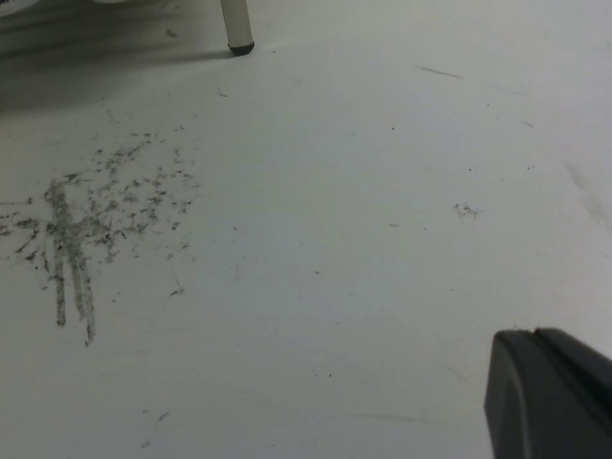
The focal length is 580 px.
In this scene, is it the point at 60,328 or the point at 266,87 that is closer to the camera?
the point at 60,328

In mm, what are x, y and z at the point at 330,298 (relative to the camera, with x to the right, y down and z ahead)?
(12, 34, 286)

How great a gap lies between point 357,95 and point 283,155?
3.28 inches

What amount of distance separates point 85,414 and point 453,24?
405 mm

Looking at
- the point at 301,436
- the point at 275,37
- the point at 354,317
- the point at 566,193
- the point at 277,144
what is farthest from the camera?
the point at 275,37

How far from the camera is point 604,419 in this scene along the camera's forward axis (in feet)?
0.281

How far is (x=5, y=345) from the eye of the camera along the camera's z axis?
0.286 meters

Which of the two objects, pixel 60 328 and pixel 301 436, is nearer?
pixel 301 436

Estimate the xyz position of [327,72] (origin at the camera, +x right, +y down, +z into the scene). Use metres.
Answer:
(0.016, -0.122, 0.451)

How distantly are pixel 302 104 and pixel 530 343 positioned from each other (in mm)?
331

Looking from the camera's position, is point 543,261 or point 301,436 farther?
point 543,261

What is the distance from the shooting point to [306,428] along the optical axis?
0.238 metres

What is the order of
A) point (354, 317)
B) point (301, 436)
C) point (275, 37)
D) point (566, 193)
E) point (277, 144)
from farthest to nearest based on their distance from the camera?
1. point (275, 37)
2. point (277, 144)
3. point (566, 193)
4. point (354, 317)
5. point (301, 436)

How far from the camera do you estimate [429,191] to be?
13.24 inches

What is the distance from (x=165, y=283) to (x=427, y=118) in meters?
0.205

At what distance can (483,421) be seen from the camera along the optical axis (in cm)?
23.2

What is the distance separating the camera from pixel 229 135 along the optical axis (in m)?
0.401

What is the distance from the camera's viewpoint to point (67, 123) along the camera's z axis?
0.438 m

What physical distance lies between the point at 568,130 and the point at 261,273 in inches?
8.36

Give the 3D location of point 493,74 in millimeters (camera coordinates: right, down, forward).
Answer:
(134, -111, 420)

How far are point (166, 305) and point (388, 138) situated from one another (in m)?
0.180

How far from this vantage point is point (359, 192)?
0.342 metres

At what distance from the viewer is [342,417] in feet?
0.787
